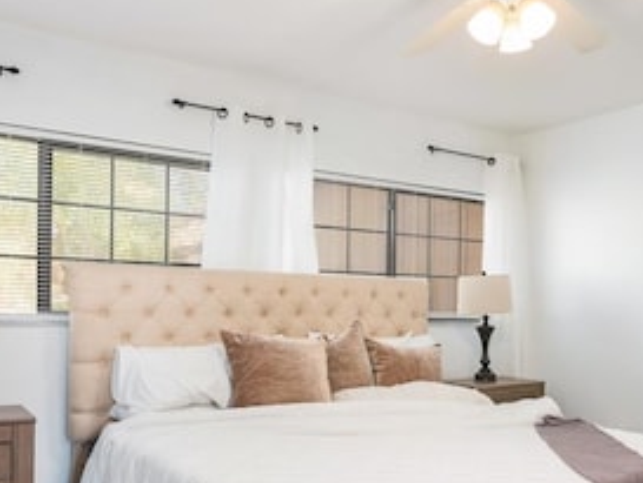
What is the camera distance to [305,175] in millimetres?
4357

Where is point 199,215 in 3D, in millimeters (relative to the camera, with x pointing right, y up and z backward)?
(-661, 131, -4194)

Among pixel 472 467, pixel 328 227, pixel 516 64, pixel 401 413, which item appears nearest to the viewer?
pixel 472 467

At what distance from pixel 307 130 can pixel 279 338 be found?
1338mm

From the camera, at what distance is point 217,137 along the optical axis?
415cm

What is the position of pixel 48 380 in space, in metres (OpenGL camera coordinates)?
(-1.29, -0.67, -3.63)

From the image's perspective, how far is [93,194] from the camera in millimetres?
3937

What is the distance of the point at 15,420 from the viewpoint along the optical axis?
3.04 m

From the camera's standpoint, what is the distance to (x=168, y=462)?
255cm

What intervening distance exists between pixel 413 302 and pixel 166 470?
242 cm

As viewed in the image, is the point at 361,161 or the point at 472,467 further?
the point at 361,161

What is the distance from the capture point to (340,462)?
246cm

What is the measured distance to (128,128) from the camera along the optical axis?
13.0 ft

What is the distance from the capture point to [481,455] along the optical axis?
8.46 feet

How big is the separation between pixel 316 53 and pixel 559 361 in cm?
266

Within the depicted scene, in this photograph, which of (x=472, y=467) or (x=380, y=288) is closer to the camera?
(x=472, y=467)

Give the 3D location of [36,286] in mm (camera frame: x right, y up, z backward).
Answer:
(-1374, -231, -3758)

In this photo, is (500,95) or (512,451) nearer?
(512,451)

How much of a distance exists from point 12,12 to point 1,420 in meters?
1.81

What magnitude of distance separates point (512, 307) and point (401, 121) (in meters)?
1.44

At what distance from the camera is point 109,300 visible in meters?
3.66

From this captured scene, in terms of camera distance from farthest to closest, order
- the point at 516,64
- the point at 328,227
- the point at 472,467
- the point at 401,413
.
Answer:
the point at 328,227 > the point at 516,64 > the point at 401,413 > the point at 472,467

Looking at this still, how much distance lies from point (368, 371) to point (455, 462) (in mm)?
1394
